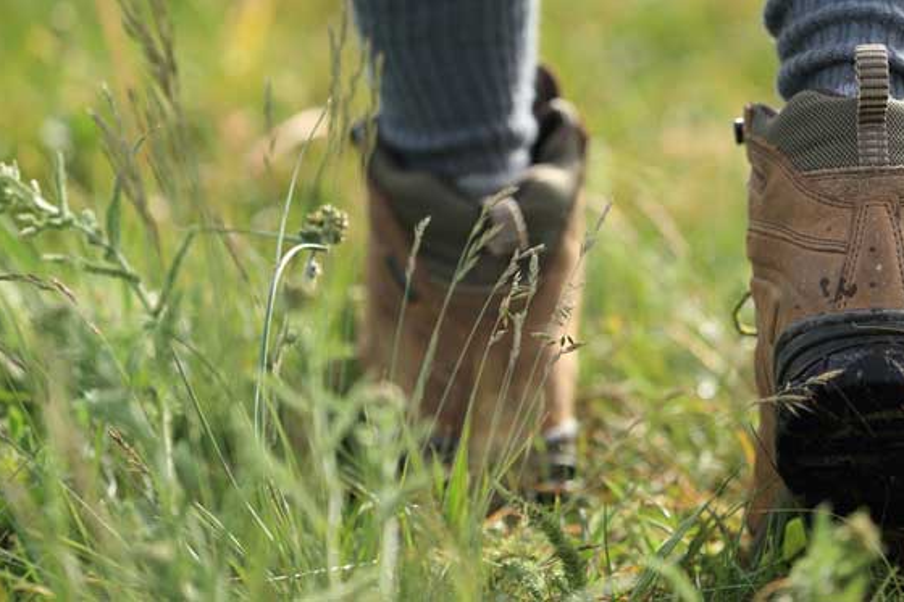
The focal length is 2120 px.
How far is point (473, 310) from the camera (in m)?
0.961
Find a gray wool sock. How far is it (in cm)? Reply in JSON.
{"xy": [456, 47], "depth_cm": 97.9}
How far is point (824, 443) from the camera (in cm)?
75.7
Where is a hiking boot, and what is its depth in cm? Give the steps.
Position in the image: (872, 312)
Edges: (857, 50), (896, 554)
Span in the image = sqrt((896 - 857)^2 + (554 - 50)^2) = 506 px
Actual span: about 18.5 cm
Distance = focal length * actual span / span in the image = 2120 * 18.5 / 506 = 77.5 cm
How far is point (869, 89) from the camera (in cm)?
76.6
